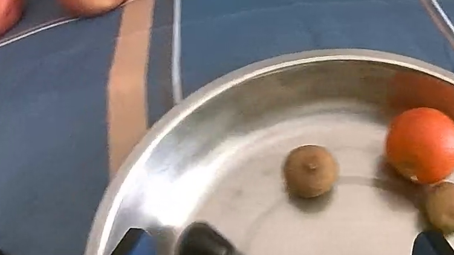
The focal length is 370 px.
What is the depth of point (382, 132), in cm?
19.6
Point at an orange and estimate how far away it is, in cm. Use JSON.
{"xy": [425, 142], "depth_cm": 15.9}
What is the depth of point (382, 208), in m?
0.177
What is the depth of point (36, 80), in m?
0.230
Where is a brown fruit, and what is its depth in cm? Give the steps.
Position in the image: (311, 170)
Edge pixels: (283, 171), (338, 171)
Span in pixels = 338 - 283 = 55 px
Actual span: about 2.5 cm
Depth = focal length * actual span / span in pixels = 370 * 2.5 / 55 = 16.8 cm
